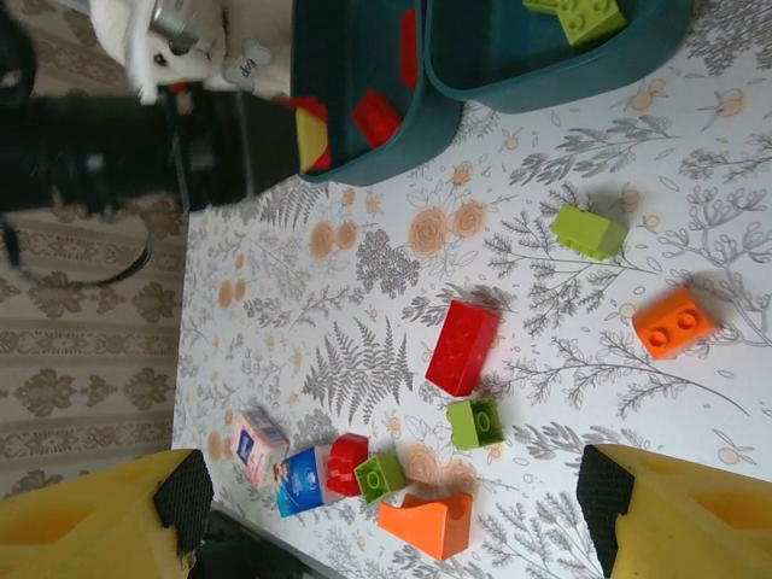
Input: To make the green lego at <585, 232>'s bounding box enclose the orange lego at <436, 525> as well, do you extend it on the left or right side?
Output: left
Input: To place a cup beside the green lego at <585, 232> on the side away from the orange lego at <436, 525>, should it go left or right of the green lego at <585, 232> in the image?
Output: right
